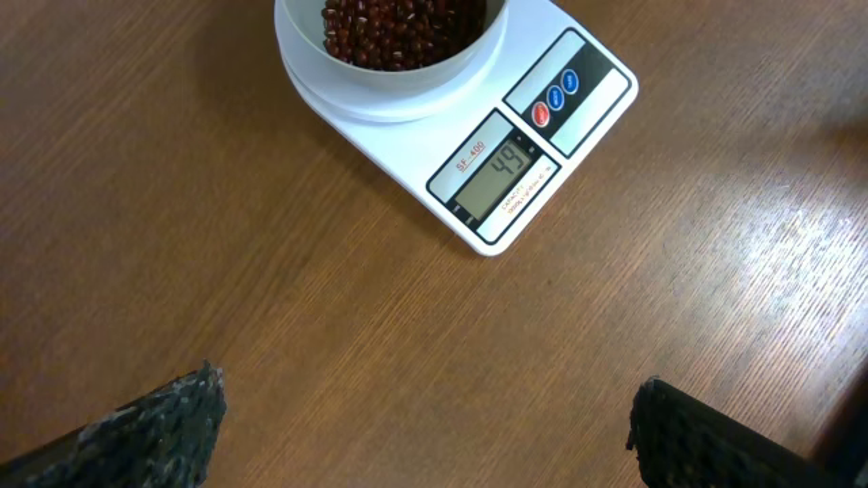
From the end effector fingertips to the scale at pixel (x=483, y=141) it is 20.6 centimeters.
